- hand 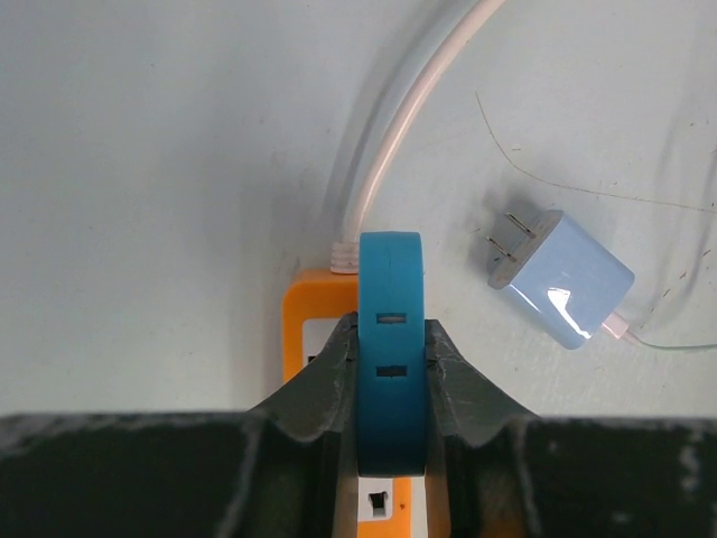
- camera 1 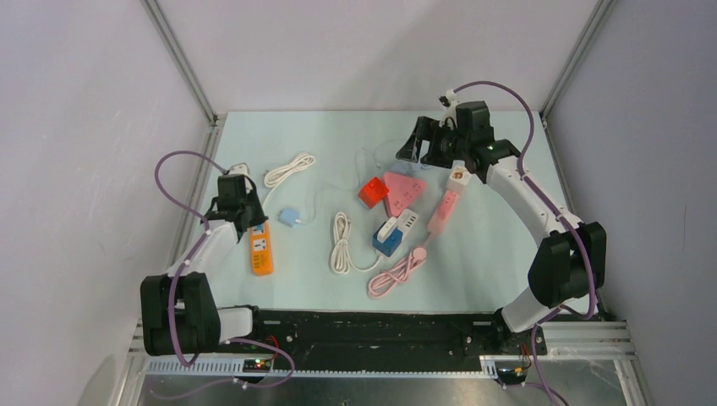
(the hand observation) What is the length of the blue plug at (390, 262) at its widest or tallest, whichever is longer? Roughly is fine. roughly 6 cm
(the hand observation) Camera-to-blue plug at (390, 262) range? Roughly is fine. roughly 12 cm
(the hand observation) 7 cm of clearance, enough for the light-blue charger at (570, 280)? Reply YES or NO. YES
